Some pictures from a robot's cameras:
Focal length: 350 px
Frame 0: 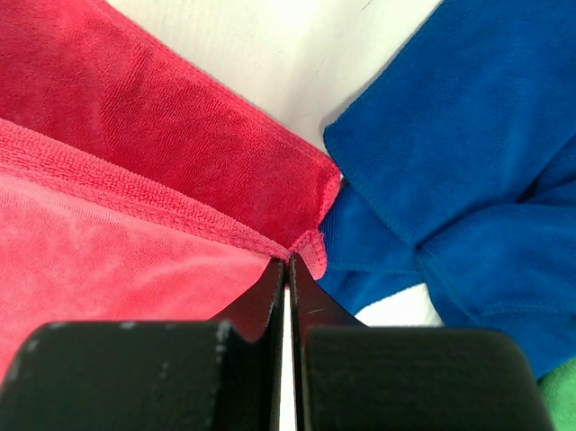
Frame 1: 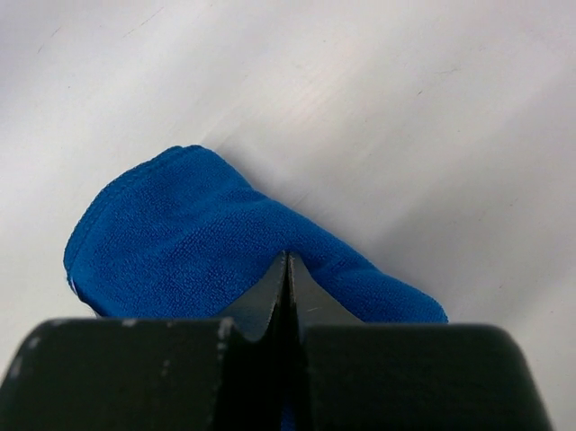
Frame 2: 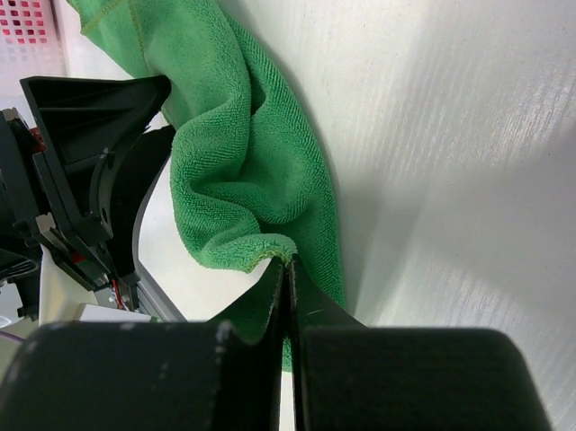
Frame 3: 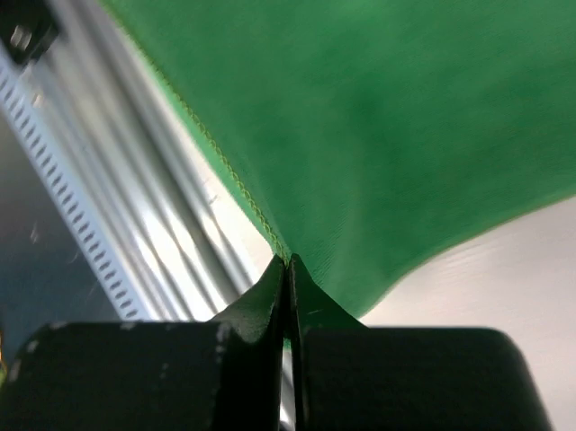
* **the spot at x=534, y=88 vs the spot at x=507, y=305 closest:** spot at x=534, y=88
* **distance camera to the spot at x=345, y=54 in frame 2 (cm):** 15.4
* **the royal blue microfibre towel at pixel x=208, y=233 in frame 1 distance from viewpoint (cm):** 15.5
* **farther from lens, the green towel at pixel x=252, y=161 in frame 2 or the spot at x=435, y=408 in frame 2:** green towel at pixel x=252, y=161 in frame 2
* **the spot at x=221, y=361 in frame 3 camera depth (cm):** 3.5
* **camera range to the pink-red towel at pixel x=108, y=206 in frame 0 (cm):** 13.6
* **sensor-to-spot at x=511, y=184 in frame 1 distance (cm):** 16.9
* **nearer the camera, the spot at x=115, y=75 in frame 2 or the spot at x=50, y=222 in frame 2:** spot at x=50, y=222 in frame 2
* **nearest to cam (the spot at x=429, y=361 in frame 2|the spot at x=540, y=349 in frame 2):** spot at x=429, y=361 in frame 2
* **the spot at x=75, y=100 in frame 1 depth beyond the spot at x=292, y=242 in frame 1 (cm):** 9.6
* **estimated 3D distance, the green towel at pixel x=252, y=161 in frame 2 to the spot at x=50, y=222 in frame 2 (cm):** 10.1
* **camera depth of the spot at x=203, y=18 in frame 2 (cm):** 18.8
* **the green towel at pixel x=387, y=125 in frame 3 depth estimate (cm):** 23.6
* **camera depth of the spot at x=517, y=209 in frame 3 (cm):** 22.2
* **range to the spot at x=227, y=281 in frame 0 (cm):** 17.5
